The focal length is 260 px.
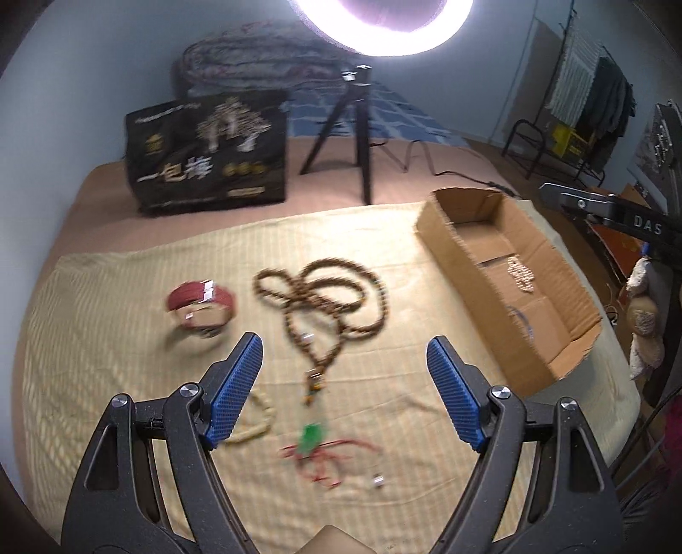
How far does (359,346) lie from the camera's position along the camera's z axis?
22.9 centimetres

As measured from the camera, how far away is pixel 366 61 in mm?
1189

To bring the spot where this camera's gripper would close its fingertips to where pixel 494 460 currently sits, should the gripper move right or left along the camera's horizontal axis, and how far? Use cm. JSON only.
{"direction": "right", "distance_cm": 3.8}

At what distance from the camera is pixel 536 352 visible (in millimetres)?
172

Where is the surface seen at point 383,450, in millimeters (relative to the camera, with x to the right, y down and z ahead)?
(33, 145, 172)

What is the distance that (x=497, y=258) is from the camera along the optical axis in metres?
0.325

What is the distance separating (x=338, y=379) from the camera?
0.682 ft

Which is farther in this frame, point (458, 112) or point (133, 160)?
point (458, 112)

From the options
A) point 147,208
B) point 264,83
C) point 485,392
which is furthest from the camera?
point 264,83

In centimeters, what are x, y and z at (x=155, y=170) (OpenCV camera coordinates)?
(-25.0, -13.2, 27.0)

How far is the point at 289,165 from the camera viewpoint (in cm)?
42.4

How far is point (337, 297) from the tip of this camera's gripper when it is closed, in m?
0.131

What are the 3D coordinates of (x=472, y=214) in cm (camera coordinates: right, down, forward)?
(19.8, -8.3, 36.0)

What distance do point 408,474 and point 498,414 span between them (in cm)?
15.5

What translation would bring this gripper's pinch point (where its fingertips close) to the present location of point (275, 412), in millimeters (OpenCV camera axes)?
(-53, 80, 52)

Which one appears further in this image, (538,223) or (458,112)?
(458,112)

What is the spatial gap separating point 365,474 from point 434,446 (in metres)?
0.062

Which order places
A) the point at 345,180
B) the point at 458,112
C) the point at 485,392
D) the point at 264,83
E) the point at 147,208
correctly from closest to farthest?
the point at 485,392 → the point at 147,208 → the point at 345,180 → the point at 264,83 → the point at 458,112

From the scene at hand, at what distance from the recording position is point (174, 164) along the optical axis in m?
0.278

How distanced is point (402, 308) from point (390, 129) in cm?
57.0

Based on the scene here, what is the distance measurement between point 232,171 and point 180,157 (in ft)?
0.256

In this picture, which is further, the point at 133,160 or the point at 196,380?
the point at 133,160

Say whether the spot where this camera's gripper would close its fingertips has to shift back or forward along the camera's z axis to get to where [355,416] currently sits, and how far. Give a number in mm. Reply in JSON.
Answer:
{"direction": "forward", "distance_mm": 59}

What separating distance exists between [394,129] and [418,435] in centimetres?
70.9

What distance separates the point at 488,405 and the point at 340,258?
0.787ft

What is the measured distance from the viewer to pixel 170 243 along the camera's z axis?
265mm

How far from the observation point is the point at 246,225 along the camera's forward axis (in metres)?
0.303
